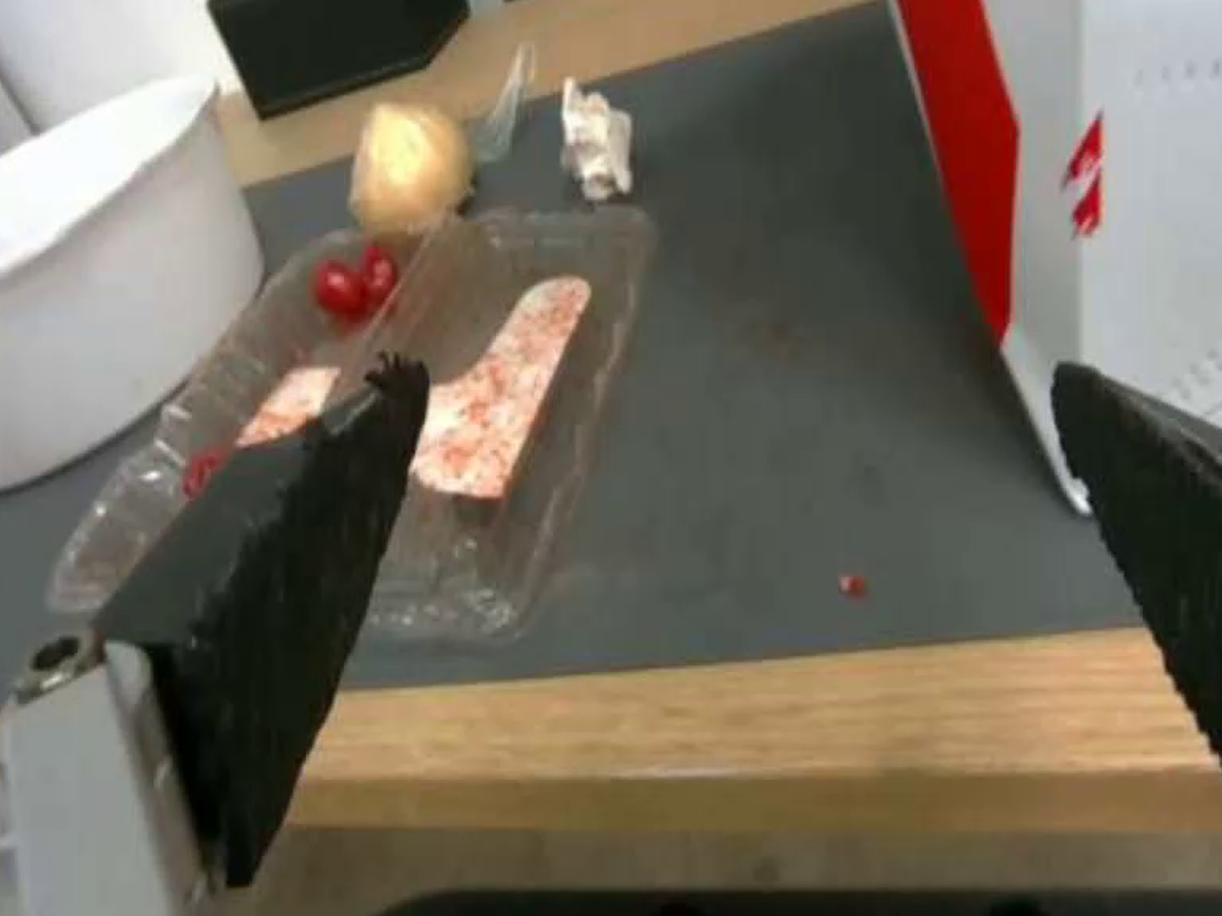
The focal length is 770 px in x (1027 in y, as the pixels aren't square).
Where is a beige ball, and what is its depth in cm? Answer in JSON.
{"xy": [414, 167], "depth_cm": 46.6}
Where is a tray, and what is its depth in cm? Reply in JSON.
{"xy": [462, 574], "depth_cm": 28.8}
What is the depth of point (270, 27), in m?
0.774
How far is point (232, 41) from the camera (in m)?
0.779
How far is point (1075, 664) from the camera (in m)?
0.202
